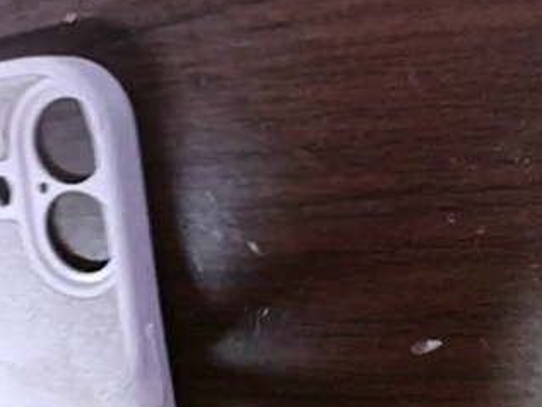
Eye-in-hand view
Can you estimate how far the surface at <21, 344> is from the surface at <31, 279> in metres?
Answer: 0.018 m
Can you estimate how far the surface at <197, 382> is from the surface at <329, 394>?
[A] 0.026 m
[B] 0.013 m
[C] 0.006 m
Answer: [A]
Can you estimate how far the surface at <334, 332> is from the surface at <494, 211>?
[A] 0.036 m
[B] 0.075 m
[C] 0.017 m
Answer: [A]
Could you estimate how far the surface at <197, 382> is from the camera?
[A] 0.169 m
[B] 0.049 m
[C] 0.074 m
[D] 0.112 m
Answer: [D]
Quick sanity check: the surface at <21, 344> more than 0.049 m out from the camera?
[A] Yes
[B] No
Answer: [A]
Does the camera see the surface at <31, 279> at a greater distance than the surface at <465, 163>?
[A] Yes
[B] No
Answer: [A]
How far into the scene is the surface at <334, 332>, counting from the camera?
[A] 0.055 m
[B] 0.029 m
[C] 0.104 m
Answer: [C]
